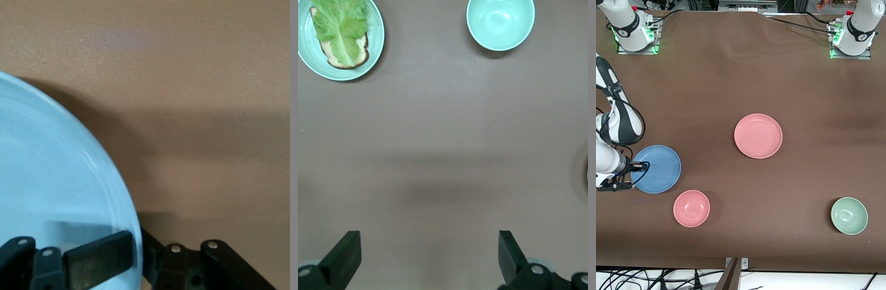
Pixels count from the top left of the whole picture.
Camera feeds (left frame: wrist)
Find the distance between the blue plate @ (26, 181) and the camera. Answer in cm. ~14.7 cm
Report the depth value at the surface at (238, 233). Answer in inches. ~6.1 in
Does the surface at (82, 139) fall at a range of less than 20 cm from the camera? yep
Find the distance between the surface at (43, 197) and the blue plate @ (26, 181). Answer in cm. ~1.4 cm
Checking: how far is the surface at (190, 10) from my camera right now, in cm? ~12.8 cm
